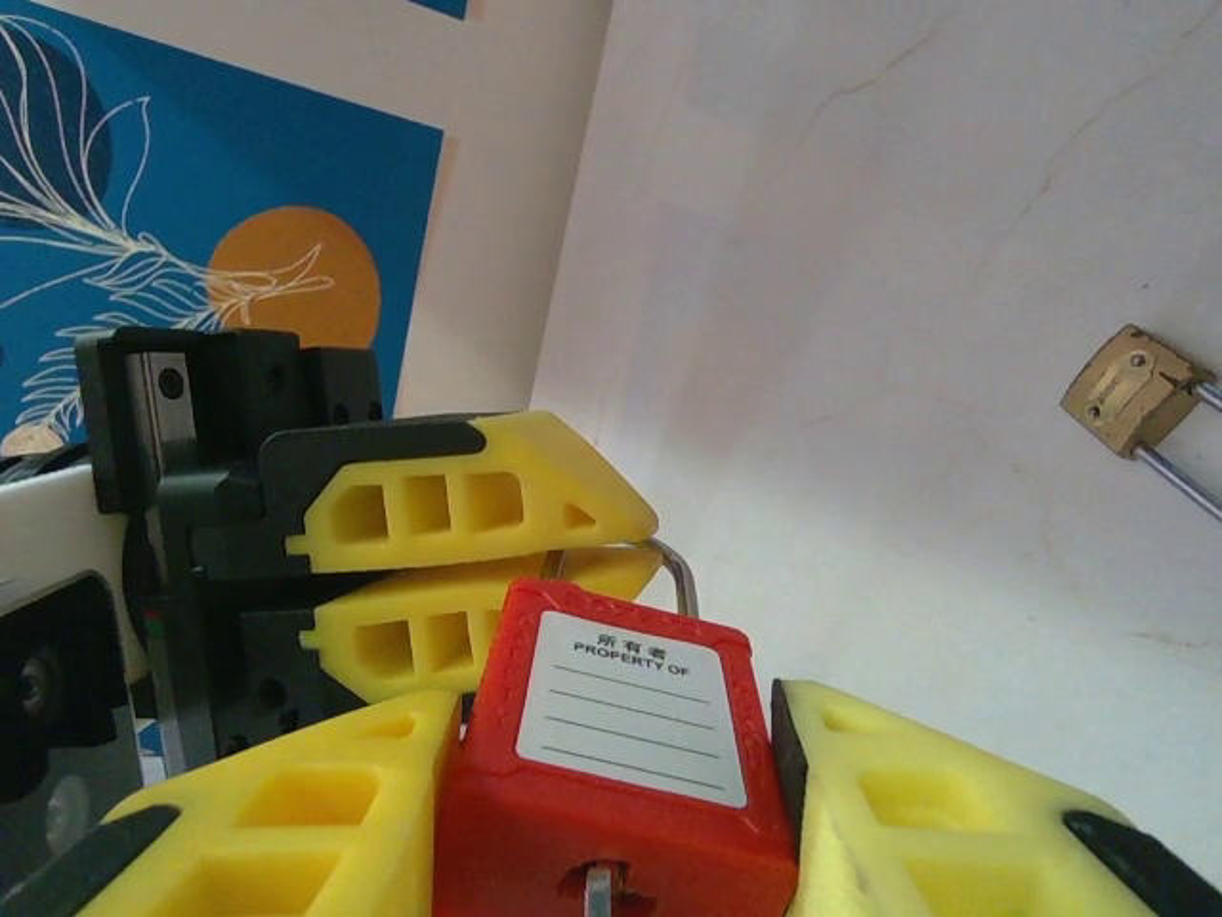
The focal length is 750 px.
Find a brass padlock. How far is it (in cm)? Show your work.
Pixel: (1138, 386)
Opposite edges: (1142, 459), (1201, 367)
Size in pixels = sqrt((1201 - 1142)**2 + (459 - 367)**2) = 109 px
Actual size ~ 2.8 cm
Distance from the camera = focal length * actual size / size in pixels = 750 * 2.8 / 109 = 19.3 cm
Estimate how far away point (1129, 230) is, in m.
0.225
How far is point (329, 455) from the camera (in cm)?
13.1
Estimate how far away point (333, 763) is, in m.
0.072
